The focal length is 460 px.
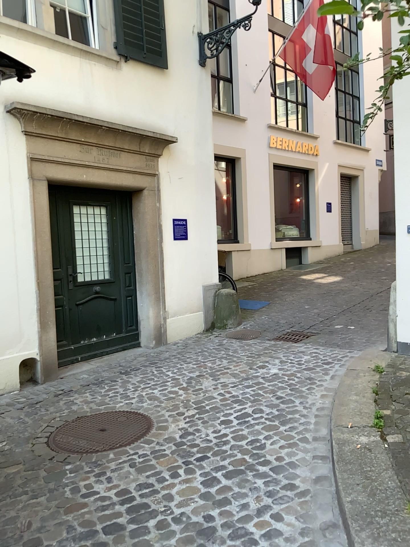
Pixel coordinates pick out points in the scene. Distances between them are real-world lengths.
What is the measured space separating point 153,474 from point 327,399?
151 centimetres

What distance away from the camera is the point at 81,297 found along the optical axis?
492 cm

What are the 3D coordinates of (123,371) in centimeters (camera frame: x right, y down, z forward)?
(-83, 101, 461)

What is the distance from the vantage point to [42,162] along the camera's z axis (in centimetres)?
443

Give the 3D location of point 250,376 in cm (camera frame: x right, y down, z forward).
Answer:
(40, 95, 417)

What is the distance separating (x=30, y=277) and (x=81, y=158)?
1352 millimetres

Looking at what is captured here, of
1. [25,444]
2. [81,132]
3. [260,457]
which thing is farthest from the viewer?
[81,132]

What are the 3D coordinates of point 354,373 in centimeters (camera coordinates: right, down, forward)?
(126, 86, 386)

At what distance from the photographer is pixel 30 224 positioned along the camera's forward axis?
428 centimetres

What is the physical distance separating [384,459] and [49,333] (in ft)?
10.7

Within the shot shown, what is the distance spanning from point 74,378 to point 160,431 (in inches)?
65.2

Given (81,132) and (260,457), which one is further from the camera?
(81,132)

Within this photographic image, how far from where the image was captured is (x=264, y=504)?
7.32 ft

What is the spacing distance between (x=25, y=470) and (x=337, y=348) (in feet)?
10.6

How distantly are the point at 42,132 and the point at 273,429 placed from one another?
3.41 m

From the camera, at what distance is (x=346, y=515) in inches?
78.8

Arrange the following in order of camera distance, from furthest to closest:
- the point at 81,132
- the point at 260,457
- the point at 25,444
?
the point at 81,132 → the point at 25,444 → the point at 260,457

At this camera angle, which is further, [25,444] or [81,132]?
[81,132]

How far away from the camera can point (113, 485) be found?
8.11 feet

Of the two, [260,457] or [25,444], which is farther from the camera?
[25,444]

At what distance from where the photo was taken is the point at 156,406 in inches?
143

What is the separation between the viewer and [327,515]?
6.99 ft

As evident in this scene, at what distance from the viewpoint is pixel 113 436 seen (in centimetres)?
310
